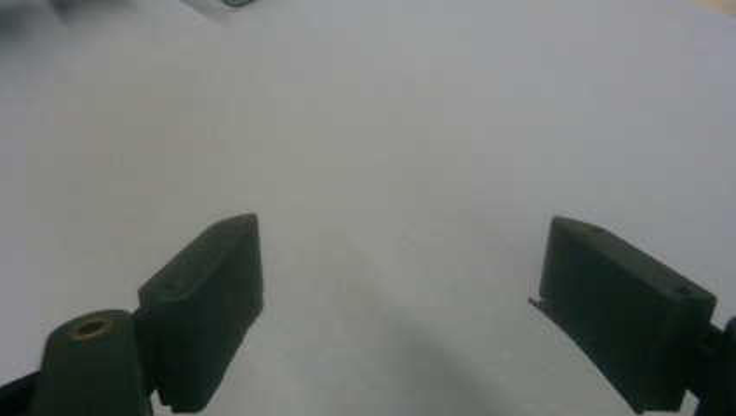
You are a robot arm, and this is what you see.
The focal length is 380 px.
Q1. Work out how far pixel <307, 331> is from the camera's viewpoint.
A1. 6.1 in

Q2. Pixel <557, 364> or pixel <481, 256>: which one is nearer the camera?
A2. pixel <557, 364>

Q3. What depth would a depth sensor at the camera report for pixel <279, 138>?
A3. 8.6 in

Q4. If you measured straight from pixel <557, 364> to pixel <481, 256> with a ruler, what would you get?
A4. 2.0 in

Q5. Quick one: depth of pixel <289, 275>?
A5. 6.6 in

